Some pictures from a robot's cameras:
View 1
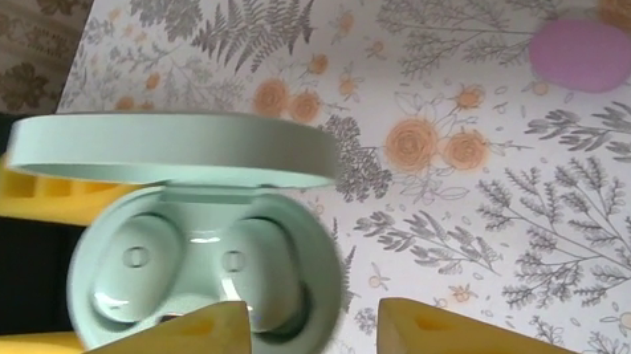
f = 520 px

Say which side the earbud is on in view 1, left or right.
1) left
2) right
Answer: 1)
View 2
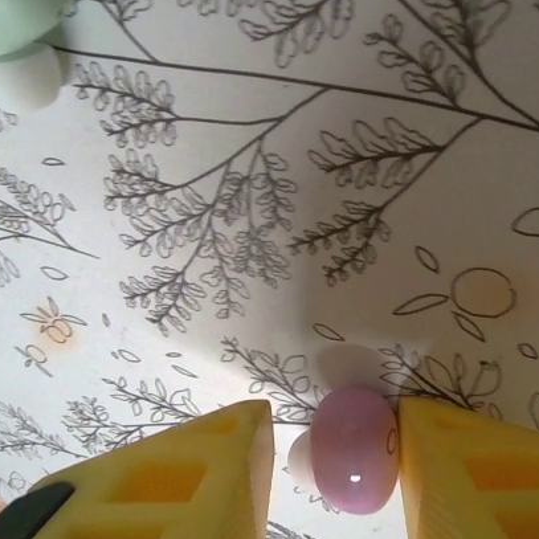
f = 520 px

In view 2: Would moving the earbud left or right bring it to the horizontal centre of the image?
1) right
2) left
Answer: 2)
